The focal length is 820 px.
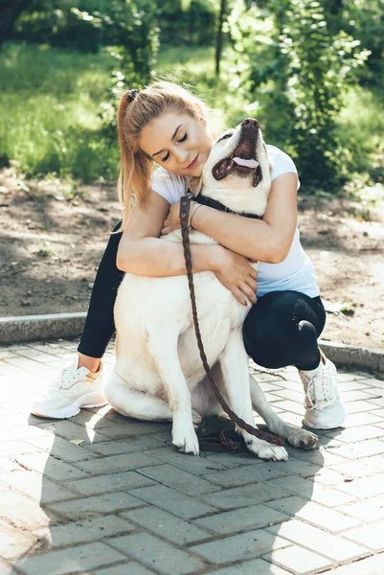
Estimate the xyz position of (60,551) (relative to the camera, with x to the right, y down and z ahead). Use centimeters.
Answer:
(-35, 71, 220)

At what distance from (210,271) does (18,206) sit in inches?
155

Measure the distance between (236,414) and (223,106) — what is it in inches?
342

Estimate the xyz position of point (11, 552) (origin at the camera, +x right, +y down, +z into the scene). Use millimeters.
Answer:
(-480, 706, 2174)

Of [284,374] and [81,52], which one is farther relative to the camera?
[81,52]

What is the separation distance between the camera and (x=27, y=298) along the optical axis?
197 inches

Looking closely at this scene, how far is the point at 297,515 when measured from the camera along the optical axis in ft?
8.44

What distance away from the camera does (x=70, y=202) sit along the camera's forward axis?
7043 mm

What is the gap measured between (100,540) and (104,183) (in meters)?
5.77

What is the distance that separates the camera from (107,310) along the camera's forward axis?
11.8ft

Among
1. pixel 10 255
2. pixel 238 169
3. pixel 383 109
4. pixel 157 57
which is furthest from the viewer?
pixel 157 57

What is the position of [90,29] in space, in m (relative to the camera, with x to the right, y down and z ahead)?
(-2.90, -7.37, 23.28)

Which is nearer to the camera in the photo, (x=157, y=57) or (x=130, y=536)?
(x=130, y=536)

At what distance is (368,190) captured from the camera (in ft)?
27.8

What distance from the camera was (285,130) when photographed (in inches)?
350

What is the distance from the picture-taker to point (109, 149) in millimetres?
8477

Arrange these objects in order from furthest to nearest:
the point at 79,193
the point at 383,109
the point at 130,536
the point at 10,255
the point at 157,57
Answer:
the point at 157,57
the point at 383,109
the point at 79,193
the point at 10,255
the point at 130,536

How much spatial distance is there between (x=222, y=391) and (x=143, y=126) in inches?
45.0

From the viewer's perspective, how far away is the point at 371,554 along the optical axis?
7.58 ft

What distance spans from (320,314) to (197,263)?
2.21ft

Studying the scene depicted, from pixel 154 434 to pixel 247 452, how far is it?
389 millimetres

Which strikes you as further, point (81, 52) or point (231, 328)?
point (81, 52)

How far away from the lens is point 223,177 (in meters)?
3.13
